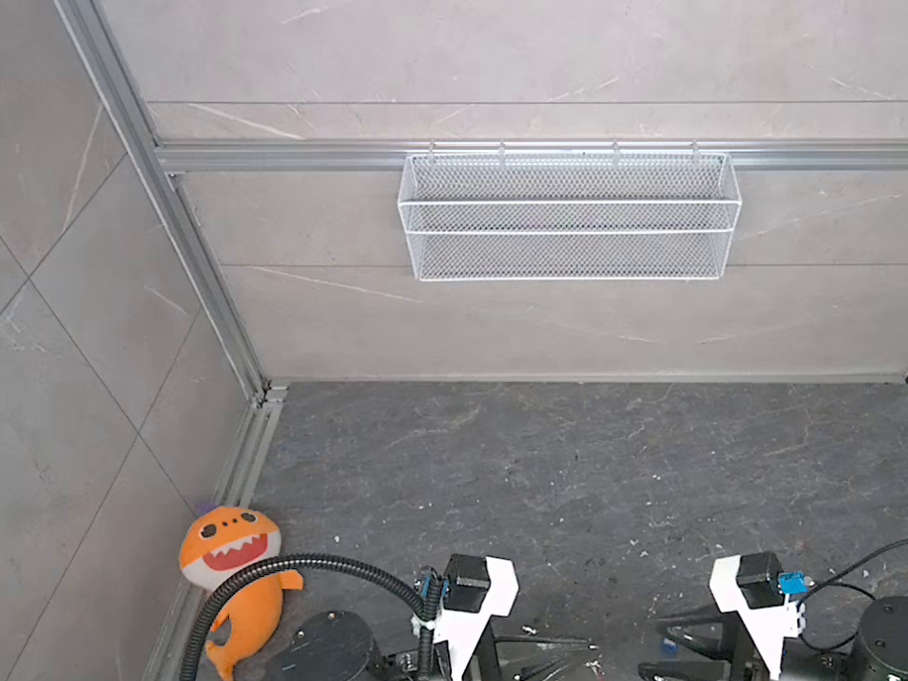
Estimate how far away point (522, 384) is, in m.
1.228
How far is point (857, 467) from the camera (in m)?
1.112
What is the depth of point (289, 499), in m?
1.076
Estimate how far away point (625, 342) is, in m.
1.205
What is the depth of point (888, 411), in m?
1.203
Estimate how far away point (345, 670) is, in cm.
45.0
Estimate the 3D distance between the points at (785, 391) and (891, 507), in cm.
27.2
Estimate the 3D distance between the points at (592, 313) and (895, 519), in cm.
57.2
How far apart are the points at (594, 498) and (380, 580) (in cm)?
64.3
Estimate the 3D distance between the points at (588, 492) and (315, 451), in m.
0.449
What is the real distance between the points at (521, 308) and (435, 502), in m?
0.348
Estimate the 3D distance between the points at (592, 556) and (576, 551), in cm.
2.6
